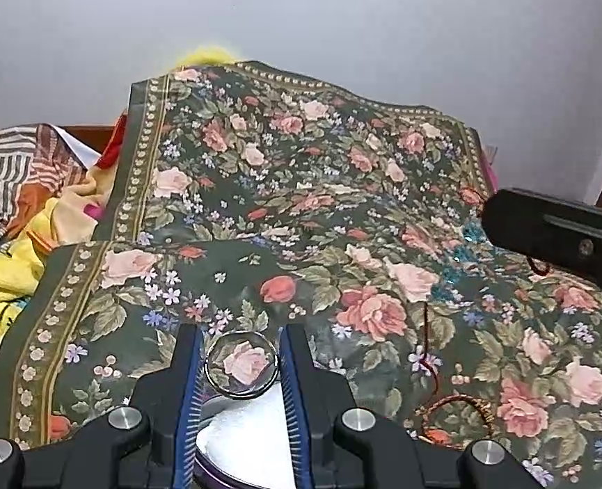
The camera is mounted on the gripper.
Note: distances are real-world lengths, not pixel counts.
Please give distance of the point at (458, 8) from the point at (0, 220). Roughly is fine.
1670 millimetres.
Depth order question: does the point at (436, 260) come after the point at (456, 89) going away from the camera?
No.
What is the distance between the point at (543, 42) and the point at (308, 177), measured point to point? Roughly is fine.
1600 millimetres.
